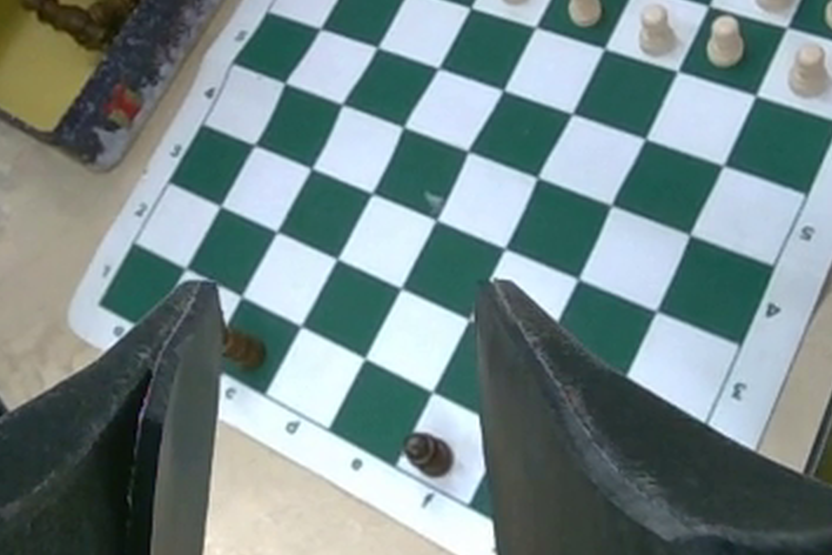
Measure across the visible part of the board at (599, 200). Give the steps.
True size ≈ 33.4 cm
Edge pixels: (243, 2), (810, 317)
Size in the image = √((810 - 243)² + (317 - 2)²) = 649 px
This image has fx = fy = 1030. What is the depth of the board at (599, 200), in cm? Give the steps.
Distance = focal length × true size / size in the image = 1030 × 33.4 / 649 = 53.0 cm
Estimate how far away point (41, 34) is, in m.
0.60
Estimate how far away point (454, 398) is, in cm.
45.8
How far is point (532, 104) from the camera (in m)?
0.50
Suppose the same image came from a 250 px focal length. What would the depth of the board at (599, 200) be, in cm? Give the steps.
Distance = focal length × true size / size in the image = 250 × 33.4 / 649 = 12.9 cm
